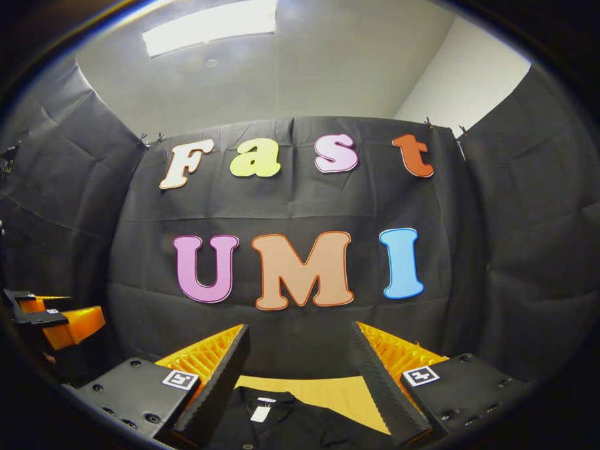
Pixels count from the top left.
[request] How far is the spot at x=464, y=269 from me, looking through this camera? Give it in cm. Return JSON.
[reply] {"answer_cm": 68.7}
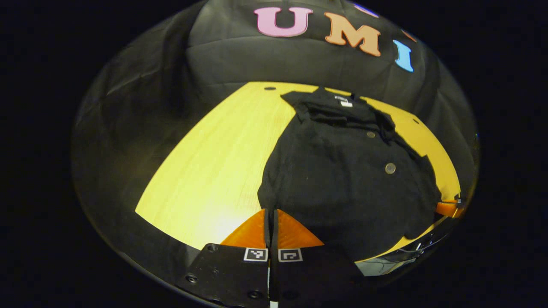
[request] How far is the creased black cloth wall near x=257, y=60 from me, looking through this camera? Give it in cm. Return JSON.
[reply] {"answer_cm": 54.1}
